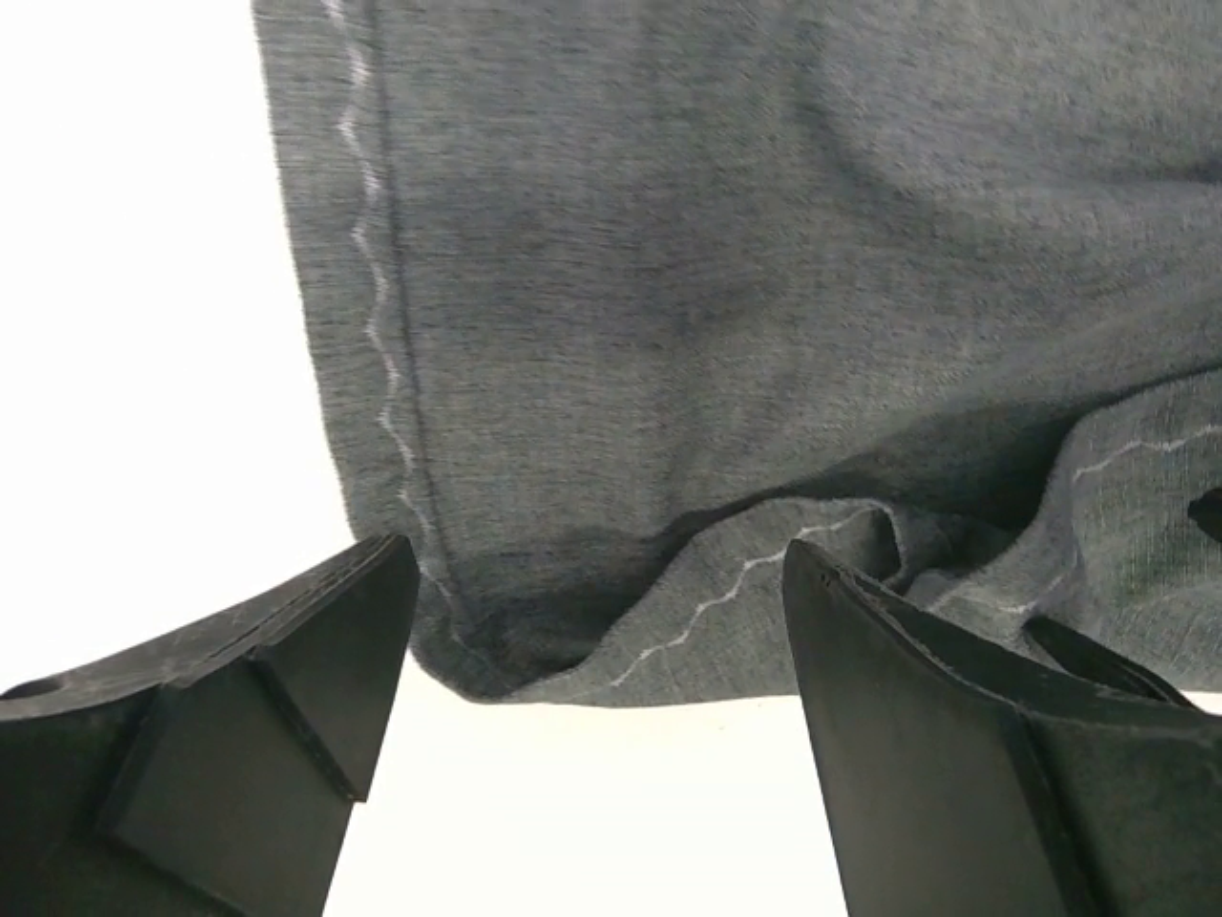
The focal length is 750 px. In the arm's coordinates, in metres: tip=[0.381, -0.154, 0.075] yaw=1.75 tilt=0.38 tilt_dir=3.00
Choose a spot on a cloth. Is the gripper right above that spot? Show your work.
Cloth: at (684, 285)
Spot straight below the gripper: (577, 412)
Error right in the picture ≈ 0.028 m
Error up in the picture ≈ 0.035 m
Picture right, in the arm's axes = (cos(yaw), sin(yaw)) = (cos(1.75), sin(1.75)) = (-0.178, 0.984)
Picture up, in the arm's axes = (-sin(yaw), cos(yaw)) = (-0.984, -0.178)
Move = error right · picture right + error up · picture up = 0.028 · (-0.178, 0.984) + 0.035 · (-0.984, -0.178) = (-0.039, 0.021) m
Goal = tip + move = (0.381, -0.154) + (-0.039, 0.021) = (0.342, -0.133) m
Distance to move = √((-0.039)² + 0.021²) = 0.044 m
Lined up (within 0.02 m)? 0.044 ≥ 0.02, so no
